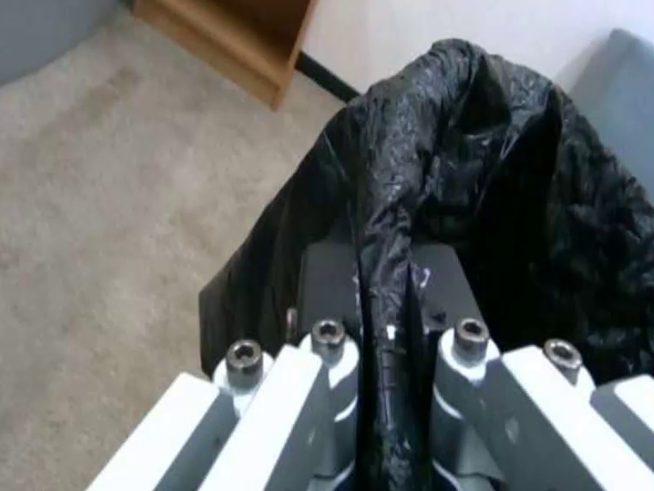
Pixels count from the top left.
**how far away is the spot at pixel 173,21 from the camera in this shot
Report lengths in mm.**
1052 mm, roughly.

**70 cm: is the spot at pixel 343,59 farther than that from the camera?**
Yes

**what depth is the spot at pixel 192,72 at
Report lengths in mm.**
It's 1020 mm away.

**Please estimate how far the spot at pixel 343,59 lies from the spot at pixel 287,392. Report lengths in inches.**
Just about 54.3 in.

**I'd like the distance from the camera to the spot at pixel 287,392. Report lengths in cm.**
The spot at pixel 287,392 sits about 7.6 cm away.

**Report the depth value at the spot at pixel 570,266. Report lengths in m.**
I'd estimate 0.219 m.

